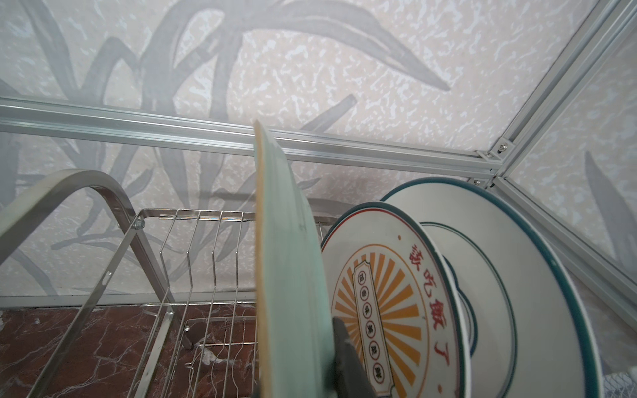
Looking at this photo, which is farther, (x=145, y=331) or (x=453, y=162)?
(x=145, y=331)

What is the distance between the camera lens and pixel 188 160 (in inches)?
13.26

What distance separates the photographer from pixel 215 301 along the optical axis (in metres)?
0.511

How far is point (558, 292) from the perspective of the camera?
0.331 feet

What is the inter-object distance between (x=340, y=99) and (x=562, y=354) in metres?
0.293

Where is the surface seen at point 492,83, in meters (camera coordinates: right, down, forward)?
(0.255, -0.154, 0.313)

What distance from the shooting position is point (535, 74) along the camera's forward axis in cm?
30.9

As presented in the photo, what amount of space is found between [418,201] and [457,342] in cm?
11.5

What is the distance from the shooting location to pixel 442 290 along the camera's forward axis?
119 millimetres

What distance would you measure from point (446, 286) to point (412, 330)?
0.043 m

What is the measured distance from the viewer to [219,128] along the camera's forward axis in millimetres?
284

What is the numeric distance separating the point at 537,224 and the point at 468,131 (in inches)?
6.16

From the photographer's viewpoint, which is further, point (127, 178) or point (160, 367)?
point (160, 367)

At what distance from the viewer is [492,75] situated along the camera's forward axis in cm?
30.6

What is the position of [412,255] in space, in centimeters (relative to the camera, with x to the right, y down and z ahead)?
(6.8, 3.4, 14.9)

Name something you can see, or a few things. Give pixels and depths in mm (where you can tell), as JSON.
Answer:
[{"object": "sunburst plate", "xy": [386, 293], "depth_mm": 168}, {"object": "white teal-rimmed plate", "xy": [516, 258], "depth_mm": 123}, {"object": "pale green plate", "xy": [292, 276]}]

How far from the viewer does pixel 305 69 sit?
27.9cm

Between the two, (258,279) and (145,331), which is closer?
(258,279)
